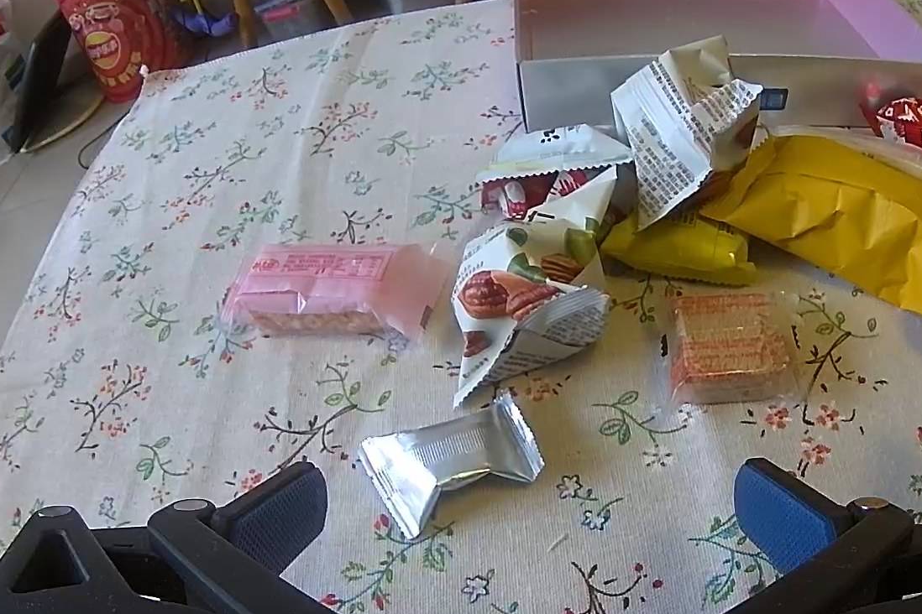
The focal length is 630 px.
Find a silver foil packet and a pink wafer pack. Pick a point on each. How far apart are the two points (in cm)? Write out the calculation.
Silver foil packet: pixel (411, 465), depth ≈ 20.6 cm
Pink wafer pack: pixel (295, 287), depth ≈ 25.2 cm
Difference across the image ≈ 8.6 cm
Depth difference = 25.2 − 20.6 = 4.6 cm
Total distance = √(difference across the image² + depth difference²) = √(8.6² + 4.6²) = 9.8 cm
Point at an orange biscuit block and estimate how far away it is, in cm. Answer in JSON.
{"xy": [733, 351], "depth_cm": 20.9}
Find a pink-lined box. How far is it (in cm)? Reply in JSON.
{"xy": [808, 26], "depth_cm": 39.3}
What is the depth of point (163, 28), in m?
1.09
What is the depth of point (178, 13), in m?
1.09
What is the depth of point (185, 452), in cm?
23.7
